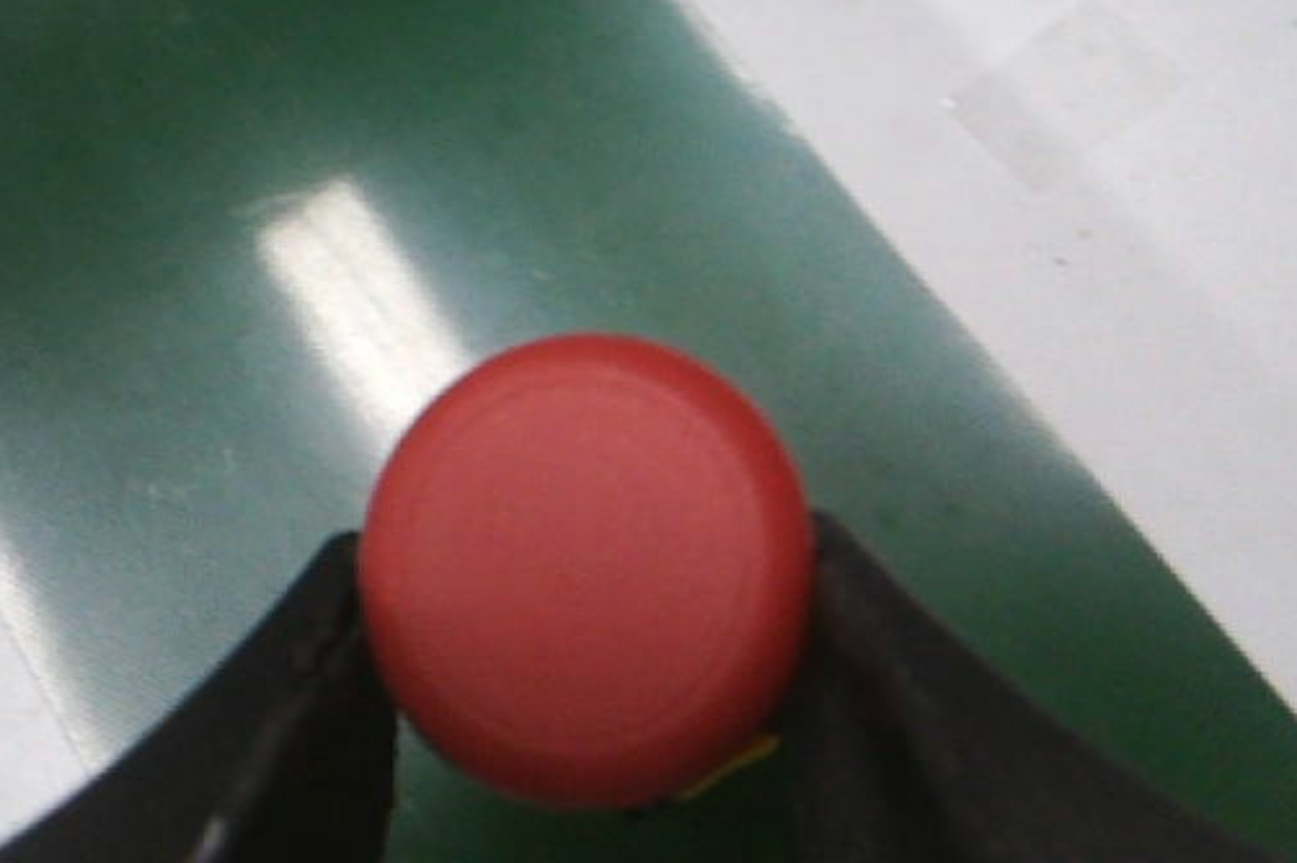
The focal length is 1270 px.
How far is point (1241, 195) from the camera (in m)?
0.28
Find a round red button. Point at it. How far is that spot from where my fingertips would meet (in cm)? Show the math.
Where the fingertips would meet: pixel (601, 624), depth ≈ 11.7 cm
Round red button: pixel (585, 556), depth ≈ 10.4 cm
Ahead = object depth - fingertip depth = 10.4 - 11.7 = -1.3 cm
Right of the fingertips ≈ -0.2 cm
Down from the fingertips ≈ -0.9 cm
Straight-line distance = √(ahead² + right² + down²) = √((-1.3)² + (-0.2)² + (-0.9)²) = 1.6 cm
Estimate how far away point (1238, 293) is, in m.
0.28
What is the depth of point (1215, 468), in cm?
26.5
